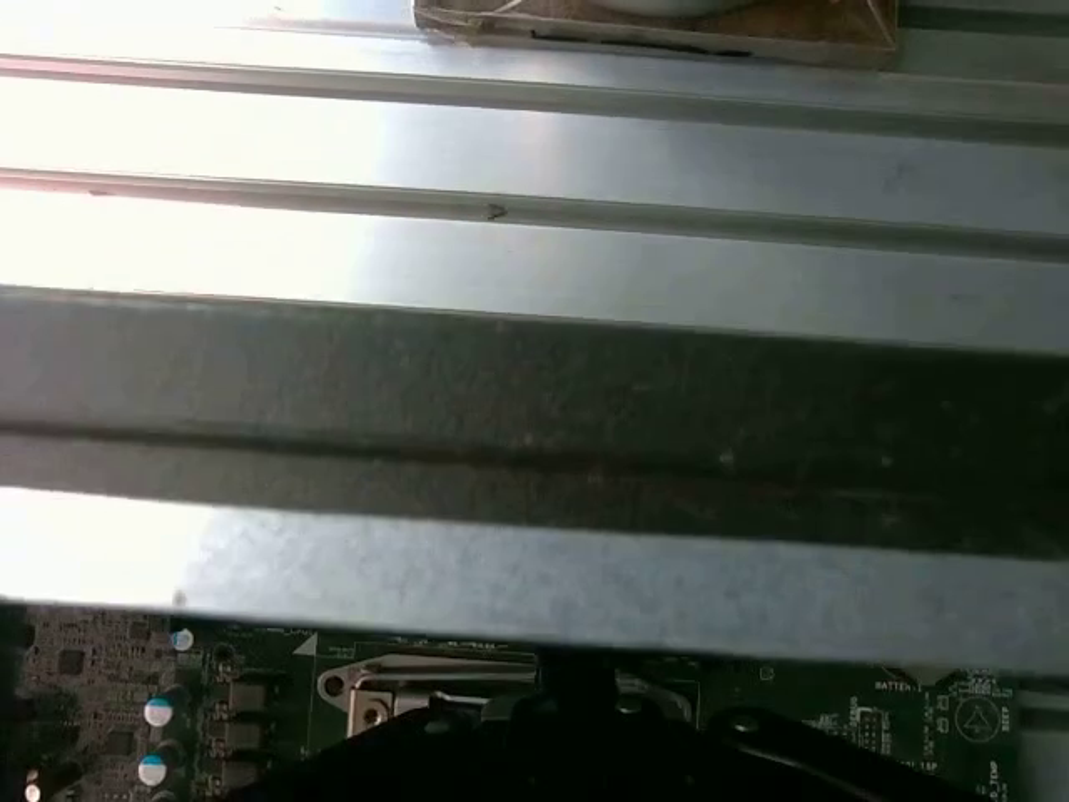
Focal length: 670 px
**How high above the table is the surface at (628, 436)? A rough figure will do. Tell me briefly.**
Measured up from the table, the surface at (628, 436) is at 173mm.

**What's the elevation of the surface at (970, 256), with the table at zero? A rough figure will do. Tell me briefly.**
Relative to the table, the height of the surface at (970, 256) is 0mm.

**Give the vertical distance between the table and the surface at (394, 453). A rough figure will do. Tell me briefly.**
Relative to the table, the height of the surface at (394, 453) is 173mm.

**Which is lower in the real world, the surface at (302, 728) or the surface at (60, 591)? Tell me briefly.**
The one that's lower is the surface at (302, 728).

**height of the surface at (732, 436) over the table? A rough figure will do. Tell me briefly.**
Measured up from the table, the surface at (732, 436) is at 173mm.

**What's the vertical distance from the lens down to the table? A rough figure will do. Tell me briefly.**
The camera is 212mm above the table.

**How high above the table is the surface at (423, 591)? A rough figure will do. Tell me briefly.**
Relative to the table, the height of the surface at (423, 591) is 173mm.

